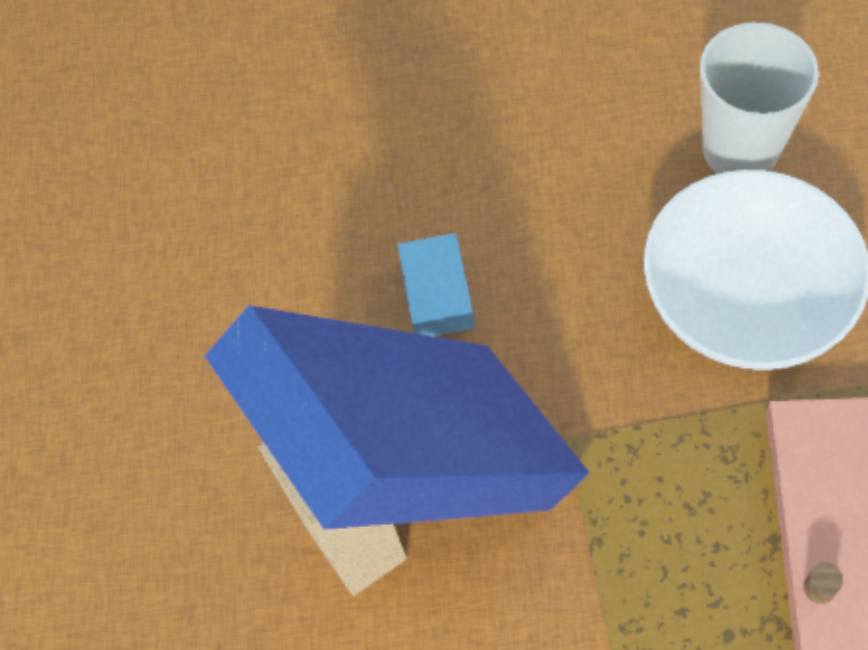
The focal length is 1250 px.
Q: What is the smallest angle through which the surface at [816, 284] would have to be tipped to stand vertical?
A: 60 deg
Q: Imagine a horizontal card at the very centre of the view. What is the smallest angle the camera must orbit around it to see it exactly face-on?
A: 27 deg
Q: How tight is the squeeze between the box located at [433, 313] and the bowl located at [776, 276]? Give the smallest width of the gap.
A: 5 inches
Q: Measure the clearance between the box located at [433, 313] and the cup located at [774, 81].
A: 8 inches
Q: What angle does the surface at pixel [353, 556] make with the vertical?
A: 0 deg
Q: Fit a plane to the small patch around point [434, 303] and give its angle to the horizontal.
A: 0 deg
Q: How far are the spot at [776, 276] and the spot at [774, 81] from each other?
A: 6 inches
